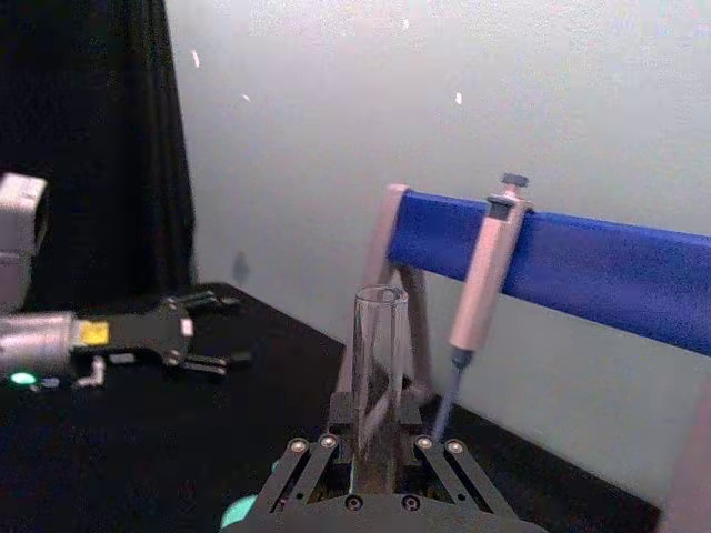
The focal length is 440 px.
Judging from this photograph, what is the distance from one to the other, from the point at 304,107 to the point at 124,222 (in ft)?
1.763

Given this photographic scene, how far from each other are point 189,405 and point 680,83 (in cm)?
57.2

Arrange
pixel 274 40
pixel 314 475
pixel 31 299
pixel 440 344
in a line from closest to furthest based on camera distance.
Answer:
pixel 314 475 < pixel 440 344 < pixel 274 40 < pixel 31 299

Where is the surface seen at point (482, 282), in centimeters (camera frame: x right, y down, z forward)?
(9.6, 1.2, 32.2)

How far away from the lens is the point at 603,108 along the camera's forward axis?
376 mm

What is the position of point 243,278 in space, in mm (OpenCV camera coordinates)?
(-219, 23, 886)

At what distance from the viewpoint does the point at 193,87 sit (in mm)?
882

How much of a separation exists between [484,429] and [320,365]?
23.6 centimetres

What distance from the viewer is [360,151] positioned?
23.38 inches

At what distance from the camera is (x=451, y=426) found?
0.497 meters

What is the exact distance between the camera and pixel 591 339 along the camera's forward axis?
417 millimetres

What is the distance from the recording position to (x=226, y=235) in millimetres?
904

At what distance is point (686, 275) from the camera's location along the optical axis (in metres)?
0.259

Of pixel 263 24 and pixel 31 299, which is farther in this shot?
pixel 31 299

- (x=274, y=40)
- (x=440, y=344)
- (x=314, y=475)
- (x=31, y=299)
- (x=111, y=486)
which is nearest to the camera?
(x=314, y=475)

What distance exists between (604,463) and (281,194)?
57.8 centimetres

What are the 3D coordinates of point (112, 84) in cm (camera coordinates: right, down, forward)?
(-48.5, -36.9, 87.8)

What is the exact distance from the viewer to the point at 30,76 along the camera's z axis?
79.1 cm

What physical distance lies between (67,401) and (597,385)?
58.4 cm

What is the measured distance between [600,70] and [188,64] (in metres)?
0.786

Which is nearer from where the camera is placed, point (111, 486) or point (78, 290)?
point (111, 486)

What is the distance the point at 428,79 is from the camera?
0.496 metres

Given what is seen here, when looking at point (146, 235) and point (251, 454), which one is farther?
point (146, 235)
